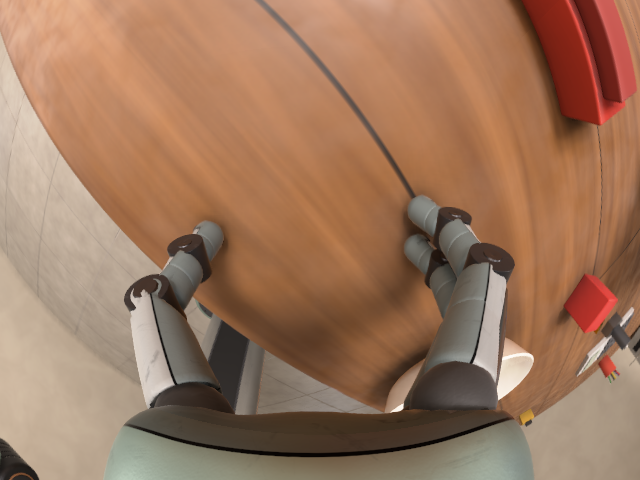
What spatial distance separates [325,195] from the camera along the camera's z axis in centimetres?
12.4

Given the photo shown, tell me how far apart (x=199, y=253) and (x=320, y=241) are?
0.065 m

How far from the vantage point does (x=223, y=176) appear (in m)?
0.118

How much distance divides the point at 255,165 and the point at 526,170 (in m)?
0.163

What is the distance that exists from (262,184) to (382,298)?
0.350ft

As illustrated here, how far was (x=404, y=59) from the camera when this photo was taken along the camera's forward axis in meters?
0.089

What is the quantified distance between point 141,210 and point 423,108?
16.8 cm

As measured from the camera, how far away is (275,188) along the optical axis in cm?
12.2

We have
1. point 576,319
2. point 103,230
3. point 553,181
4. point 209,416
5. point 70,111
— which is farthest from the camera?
point 103,230

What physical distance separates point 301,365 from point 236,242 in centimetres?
13.4

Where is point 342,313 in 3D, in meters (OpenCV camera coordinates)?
(0.016, 0.052, 0.168)

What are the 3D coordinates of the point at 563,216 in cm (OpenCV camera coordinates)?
(19.7, -1.9, 13.1)

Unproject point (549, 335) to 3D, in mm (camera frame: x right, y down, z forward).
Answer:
(323, 134, 223)

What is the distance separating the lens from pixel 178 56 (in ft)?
0.274

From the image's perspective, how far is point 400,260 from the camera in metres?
0.146

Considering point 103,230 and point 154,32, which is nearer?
point 154,32

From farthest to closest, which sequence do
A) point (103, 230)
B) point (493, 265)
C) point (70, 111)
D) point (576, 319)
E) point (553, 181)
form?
point (103, 230)
point (576, 319)
point (553, 181)
point (70, 111)
point (493, 265)

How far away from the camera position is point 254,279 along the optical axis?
0.151 meters

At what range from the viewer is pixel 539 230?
5.39 inches

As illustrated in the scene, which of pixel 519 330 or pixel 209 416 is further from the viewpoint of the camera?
pixel 519 330

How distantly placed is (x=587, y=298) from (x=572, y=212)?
0.131 m

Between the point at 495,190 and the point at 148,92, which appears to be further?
the point at 495,190

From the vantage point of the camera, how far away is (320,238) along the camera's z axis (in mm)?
137
